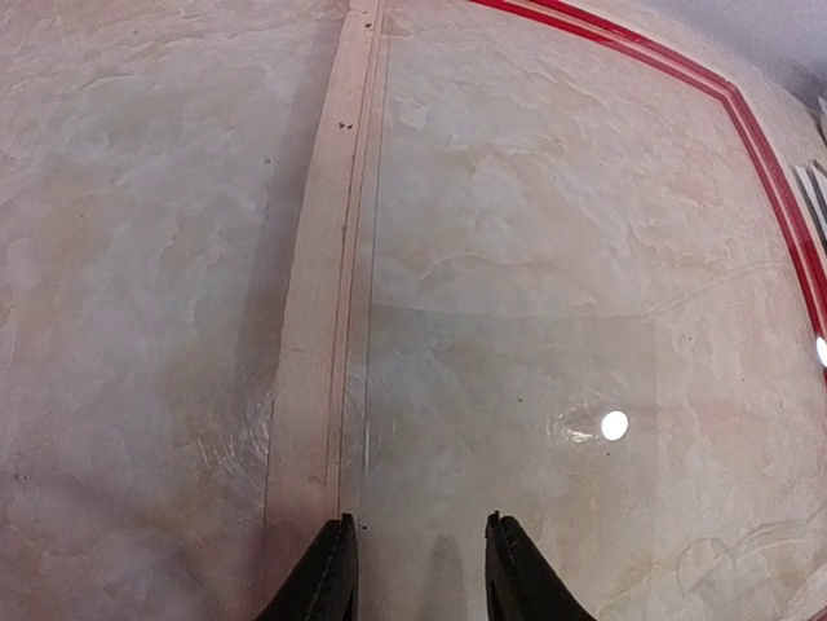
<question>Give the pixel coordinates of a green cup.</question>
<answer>green cup not visible</answer>
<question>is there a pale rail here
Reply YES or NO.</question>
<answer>YES</answer>
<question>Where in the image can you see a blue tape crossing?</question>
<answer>no blue tape crossing in view</answer>
